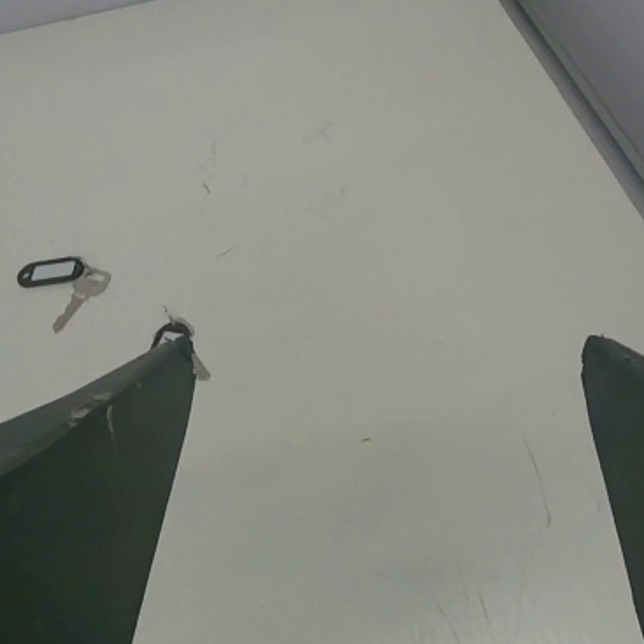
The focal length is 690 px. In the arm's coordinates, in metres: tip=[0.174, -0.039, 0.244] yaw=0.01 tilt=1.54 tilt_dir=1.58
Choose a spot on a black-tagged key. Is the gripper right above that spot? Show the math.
Black-tagged key: at (60, 271)
Going straight down, the gripper lands at: (427, 601)
Error right in the picture ~ -0.250 m
Error up in the picture ~ 0.216 m
Picture right, in the arm's axes = (cos(yaw), sin(yaw)) = (cos(0.01), sin(0.01)) = (1.000, 0.010)
Picture up, in the arm's axes = (-sin(yaw), cos(yaw)) = (-0.010, 1.000)
Move = error right * picture right + error up * picture up = -0.250 * (1.000, 0.010) + 0.216 * (-0.010, 1.000) = (-0.252, 0.213) m
Goal = tip + move = (0.174, -0.039) + (-0.252, 0.213) = (-0.078, 0.174) m
Distance to move = sqrt((-0.252)**2 + 0.213**2) = 0.330 m
Lined up (within 0.02 m)? 0.330 >= 0.02, so no
